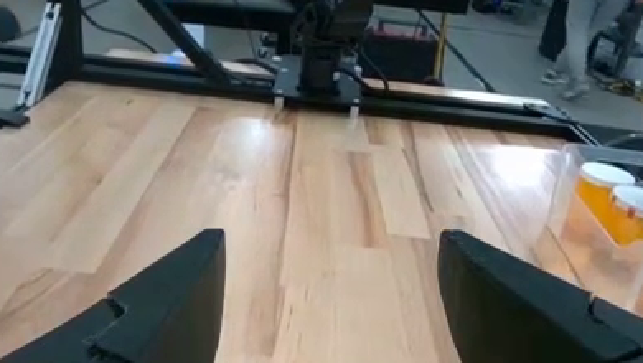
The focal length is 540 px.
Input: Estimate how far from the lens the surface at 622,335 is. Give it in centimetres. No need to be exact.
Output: About 7cm from the camera.
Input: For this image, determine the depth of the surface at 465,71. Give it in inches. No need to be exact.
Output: About 146in from the camera.
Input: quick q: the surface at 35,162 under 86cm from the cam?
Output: Yes.
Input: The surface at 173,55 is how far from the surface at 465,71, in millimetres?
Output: Around 3164mm.
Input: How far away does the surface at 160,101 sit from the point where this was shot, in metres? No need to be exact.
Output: 0.71m from the camera.
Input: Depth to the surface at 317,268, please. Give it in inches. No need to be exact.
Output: It's 17in away.
